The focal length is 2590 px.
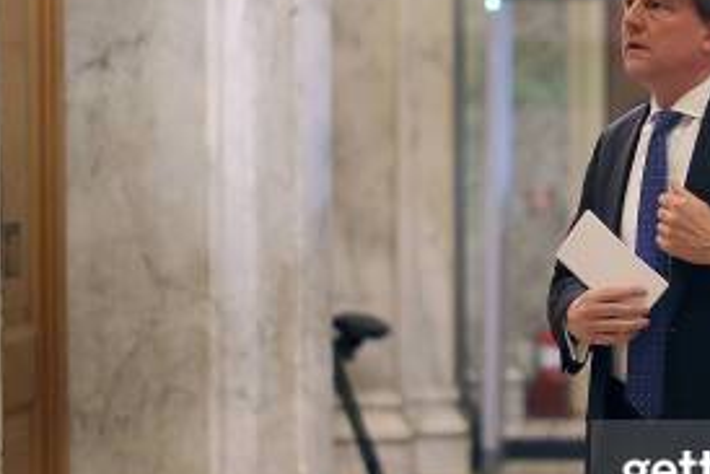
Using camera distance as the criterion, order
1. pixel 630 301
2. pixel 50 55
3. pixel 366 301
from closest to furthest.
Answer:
pixel 630 301, pixel 50 55, pixel 366 301

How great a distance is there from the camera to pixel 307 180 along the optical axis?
7.19 meters

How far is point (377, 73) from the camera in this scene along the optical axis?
10.2 metres

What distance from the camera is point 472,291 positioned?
11.3 metres

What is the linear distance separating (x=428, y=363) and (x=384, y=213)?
0.80 m

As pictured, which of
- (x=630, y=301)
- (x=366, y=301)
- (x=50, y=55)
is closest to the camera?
(x=630, y=301)

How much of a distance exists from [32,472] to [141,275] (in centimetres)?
60

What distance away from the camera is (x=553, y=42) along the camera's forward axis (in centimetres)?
1213

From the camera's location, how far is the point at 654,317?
376 centimetres

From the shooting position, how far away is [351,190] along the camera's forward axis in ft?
33.9

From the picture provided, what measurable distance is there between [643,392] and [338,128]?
659 cm

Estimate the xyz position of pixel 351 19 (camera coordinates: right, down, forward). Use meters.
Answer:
(-0.01, -0.85, 10.24)

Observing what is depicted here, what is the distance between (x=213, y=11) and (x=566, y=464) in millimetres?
4954

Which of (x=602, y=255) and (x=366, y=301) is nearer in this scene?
(x=602, y=255)

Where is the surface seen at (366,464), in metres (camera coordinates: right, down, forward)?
(0.04, 0.89, 10.06)

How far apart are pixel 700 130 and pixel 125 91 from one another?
310 cm

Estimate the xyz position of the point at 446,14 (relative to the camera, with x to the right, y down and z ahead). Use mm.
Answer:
(384, -930, 10857)

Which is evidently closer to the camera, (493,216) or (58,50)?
(58,50)

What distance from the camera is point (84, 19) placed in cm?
668

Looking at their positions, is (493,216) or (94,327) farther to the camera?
(493,216)

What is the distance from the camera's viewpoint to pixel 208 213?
6668 mm

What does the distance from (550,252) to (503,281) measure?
5.22ft

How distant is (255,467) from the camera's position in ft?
22.8
